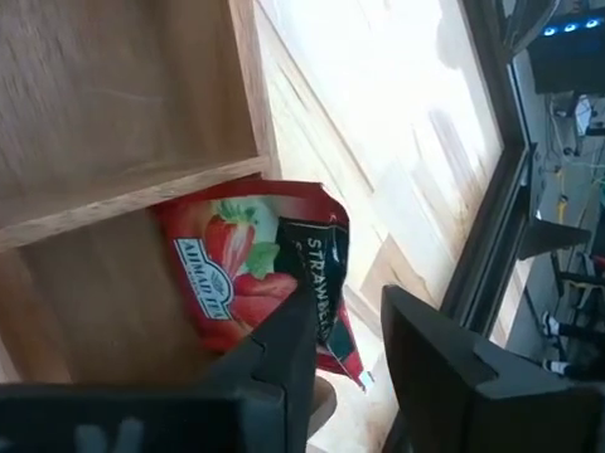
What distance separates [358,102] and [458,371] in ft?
0.621

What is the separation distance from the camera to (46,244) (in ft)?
0.405

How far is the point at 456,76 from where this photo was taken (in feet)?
1.017

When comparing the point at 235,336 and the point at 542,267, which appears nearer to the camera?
the point at 235,336

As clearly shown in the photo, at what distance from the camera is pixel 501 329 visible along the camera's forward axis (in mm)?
446

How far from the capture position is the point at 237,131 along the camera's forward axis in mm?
121

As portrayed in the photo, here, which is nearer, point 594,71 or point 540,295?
point 594,71

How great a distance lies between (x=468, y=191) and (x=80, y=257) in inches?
12.02

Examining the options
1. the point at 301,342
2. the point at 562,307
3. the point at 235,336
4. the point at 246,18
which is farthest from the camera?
the point at 562,307

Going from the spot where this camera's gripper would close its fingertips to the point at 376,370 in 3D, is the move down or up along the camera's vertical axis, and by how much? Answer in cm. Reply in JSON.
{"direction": "down", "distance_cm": 7.7}

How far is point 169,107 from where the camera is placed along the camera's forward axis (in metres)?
0.141

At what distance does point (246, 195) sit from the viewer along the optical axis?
0.117 m

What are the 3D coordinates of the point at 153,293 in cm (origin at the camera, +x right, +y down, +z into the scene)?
(-5.4, 2.5, 15.0)

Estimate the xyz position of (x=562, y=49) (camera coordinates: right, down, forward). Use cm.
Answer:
(177.8, -120.9, 274.8)

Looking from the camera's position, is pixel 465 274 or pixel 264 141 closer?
pixel 264 141

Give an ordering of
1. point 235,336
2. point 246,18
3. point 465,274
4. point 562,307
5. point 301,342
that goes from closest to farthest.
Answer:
point 301,342, point 246,18, point 235,336, point 465,274, point 562,307

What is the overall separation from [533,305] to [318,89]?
4082 millimetres

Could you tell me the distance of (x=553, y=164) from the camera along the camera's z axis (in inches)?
137.93

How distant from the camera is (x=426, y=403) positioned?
0.244 feet

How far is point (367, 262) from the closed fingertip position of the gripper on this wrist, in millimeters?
145

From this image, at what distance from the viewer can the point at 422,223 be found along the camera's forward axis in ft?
0.971

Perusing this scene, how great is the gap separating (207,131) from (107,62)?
0.119ft

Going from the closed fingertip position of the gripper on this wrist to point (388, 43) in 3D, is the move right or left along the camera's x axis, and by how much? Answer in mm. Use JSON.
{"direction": "right", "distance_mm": 39}

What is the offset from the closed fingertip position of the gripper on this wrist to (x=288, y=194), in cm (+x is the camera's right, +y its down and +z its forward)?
(-1.6, -2.8, 0.2)

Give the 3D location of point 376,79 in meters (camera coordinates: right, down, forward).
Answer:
(0.043, -0.085, 0.237)

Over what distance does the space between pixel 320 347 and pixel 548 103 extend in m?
3.858

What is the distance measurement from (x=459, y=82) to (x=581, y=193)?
441.5 cm
